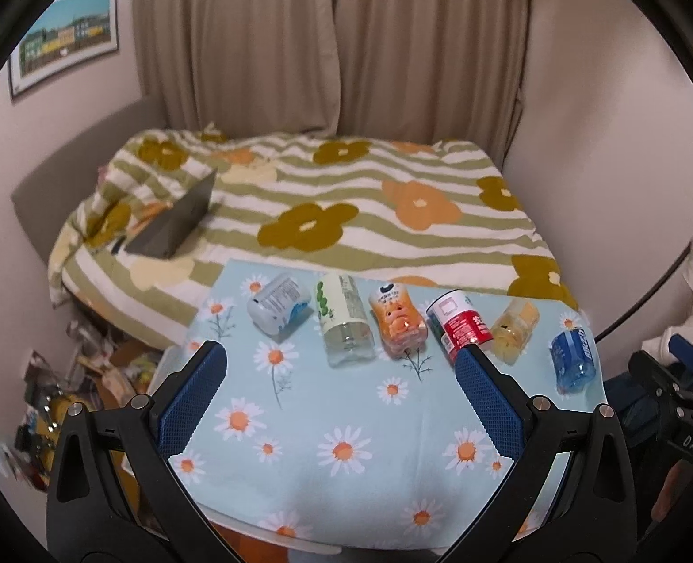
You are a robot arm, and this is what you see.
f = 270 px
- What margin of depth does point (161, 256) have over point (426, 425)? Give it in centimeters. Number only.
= 41.5
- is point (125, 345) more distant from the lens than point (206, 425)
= yep
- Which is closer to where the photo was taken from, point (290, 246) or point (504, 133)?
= point (290, 246)
